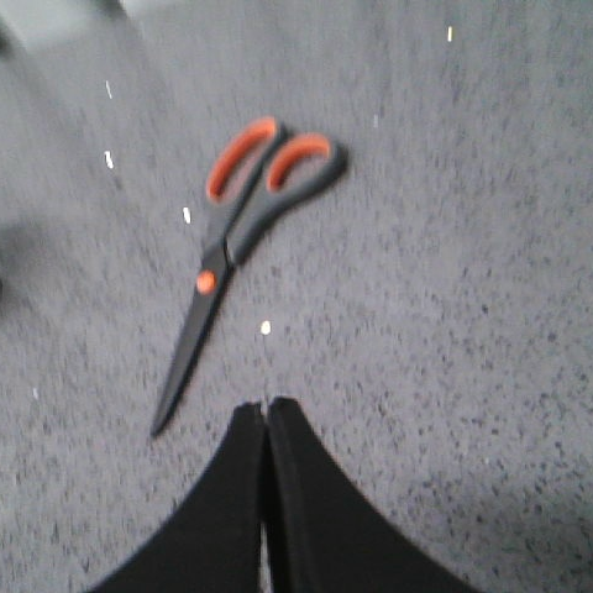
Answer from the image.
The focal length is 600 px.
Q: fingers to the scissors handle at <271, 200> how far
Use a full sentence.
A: The scissors handle at <271, 200> lies roughly 21.5 cm from the fingertips.
